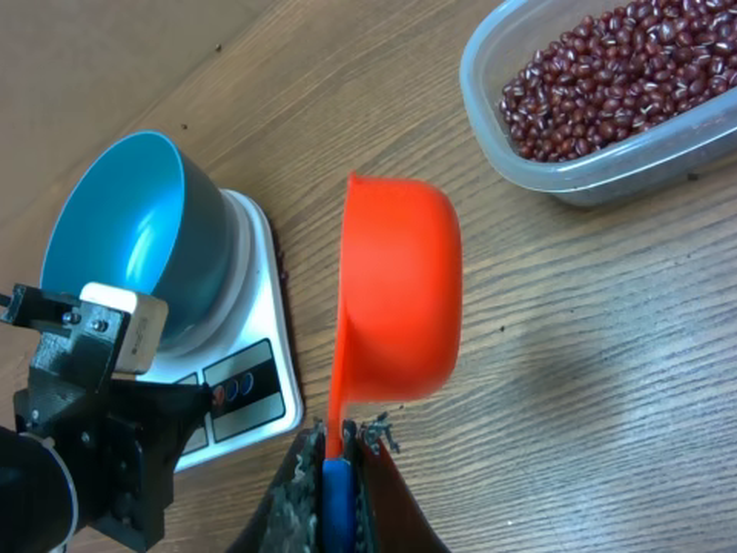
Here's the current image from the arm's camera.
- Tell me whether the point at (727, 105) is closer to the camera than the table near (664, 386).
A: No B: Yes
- B
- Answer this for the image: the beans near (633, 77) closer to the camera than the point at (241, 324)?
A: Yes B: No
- A
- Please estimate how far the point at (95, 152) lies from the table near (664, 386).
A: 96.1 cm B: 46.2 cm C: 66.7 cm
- C
